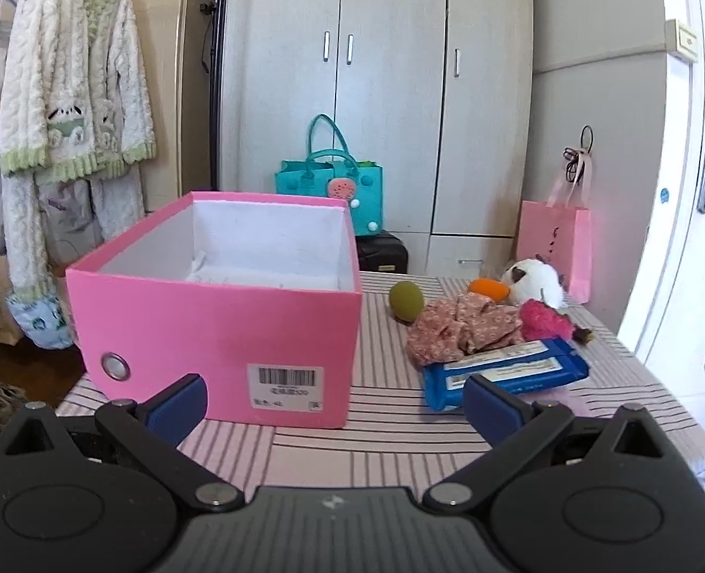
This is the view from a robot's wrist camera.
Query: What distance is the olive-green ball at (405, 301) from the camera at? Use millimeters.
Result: ~419 millimeters
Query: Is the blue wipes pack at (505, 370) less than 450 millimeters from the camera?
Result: yes
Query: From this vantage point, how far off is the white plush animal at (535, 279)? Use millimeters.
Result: ~434 millimeters
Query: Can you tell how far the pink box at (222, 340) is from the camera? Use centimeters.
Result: ~23.7 centimeters
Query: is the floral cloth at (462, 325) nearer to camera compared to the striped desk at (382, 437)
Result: no
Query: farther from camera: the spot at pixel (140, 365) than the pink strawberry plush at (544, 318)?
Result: no
